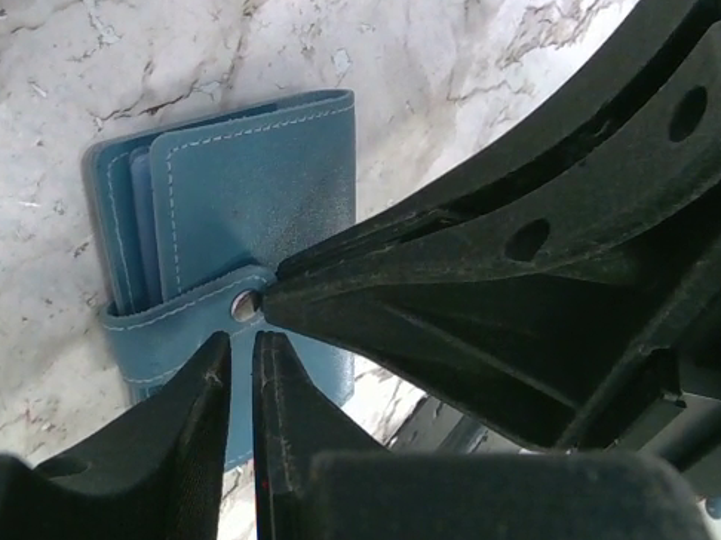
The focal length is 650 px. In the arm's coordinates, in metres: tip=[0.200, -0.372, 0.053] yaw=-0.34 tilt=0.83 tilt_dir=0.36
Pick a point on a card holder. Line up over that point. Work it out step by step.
Card holder: at (223, 190)
Spot straight below the gripper: (195, 316)
Gap right in the image ~ 0.010 m
Gap up in the image ~ 0.031 m
Image right, in the arm's axes = (cos(yaw), sin(yaw)) = (cos(-0.34), sin(-0.34)) = (0.943, -0.333)
Image up, in the arm's axes = (-sin(yaw), cos(yaw)) = (0.333, 0.943)
Move = gap right * image right + gap up * image up = 0.010 * (0.943, -0.333) + 0.031 * (0.333, 0.943) = (0.020, 0.026) m
Goal = tip + move = (0.200, -0.372) + (0.020, 0.026) = (0.220, -0.346) m
Length of the move = sqrt(0.020**2 + 0.026**2) = 0.033 m
Lined up before the move (within 0.02 m)? 0.033 >= 0.02, so no
